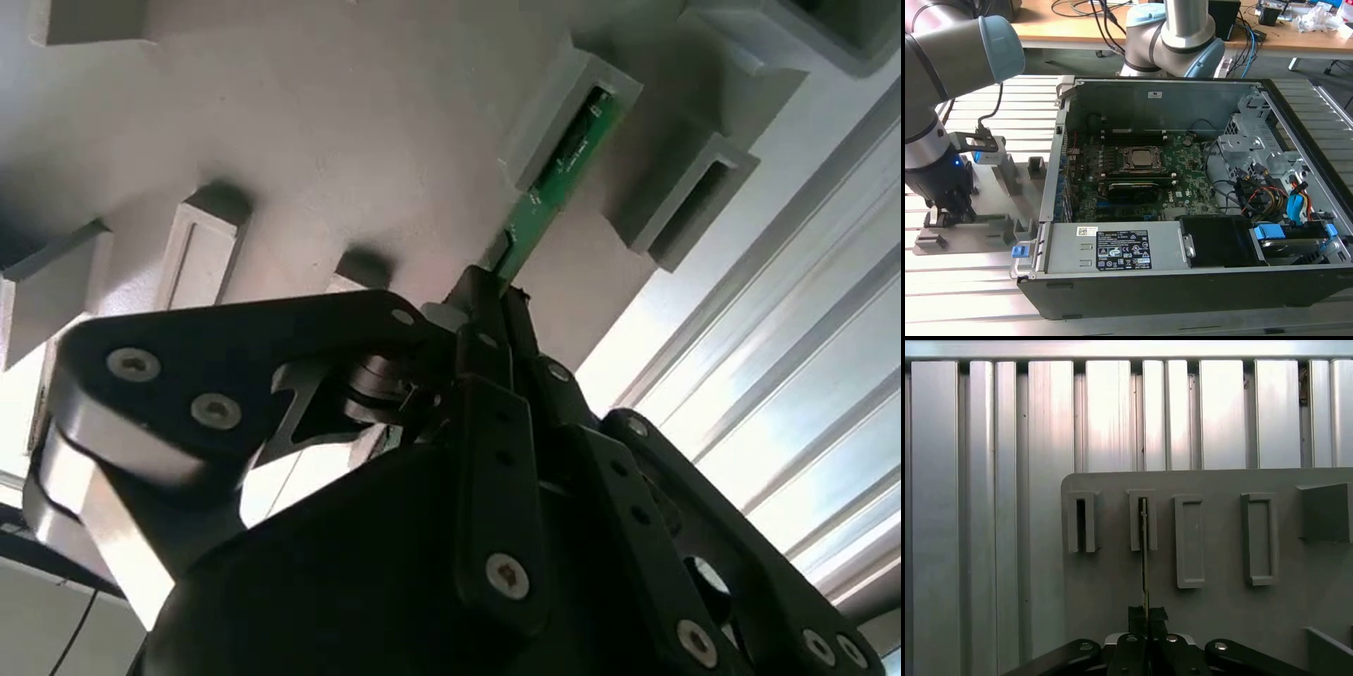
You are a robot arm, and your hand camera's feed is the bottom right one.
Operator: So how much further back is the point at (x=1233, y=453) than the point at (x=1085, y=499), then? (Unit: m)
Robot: 0.029 m behind.
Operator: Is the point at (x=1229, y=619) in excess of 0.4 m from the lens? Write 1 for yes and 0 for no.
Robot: 0
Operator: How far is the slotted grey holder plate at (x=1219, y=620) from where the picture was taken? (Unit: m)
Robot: Close to 0.183 m.
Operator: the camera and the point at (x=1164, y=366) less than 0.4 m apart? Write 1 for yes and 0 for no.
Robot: 1
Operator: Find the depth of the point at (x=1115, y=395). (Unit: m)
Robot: The point at (x=1115, y=395) sits about 0.191 m away.
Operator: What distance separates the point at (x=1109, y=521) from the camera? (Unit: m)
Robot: It's 0.182 m away.
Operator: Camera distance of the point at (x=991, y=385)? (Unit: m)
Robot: Estimated at 0.191 m.
